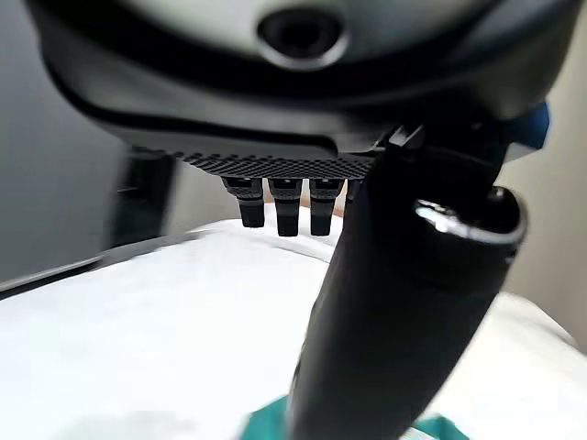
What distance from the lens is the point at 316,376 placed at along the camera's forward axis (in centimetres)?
7.7

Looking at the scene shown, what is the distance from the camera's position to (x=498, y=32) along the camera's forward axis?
4.0 centimetres

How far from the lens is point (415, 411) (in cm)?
7.0

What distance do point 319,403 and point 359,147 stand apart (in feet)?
0.23

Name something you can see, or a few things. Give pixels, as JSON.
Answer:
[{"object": "teal garment", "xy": [265, 425]}]

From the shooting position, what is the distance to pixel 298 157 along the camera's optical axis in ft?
0.23

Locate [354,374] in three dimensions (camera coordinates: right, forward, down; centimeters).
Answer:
(1.2, 7.1, 3.6)

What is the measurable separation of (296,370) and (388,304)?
48 mm

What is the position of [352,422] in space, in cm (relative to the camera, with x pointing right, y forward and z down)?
(1.3, 7.6, 5.2)

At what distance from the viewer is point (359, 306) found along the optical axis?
6.6 centimetres

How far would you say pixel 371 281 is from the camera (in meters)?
0.06

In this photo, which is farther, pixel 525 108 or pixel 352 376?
pixel 352 376

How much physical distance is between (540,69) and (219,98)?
5.7 cm

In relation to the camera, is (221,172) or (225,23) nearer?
(225,23)

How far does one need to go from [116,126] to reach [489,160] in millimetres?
77

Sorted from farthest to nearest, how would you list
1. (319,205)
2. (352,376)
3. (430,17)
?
(319,205) > (352,376) > (430,17)

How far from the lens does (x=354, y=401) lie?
73 mm

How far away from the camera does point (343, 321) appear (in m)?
0.07
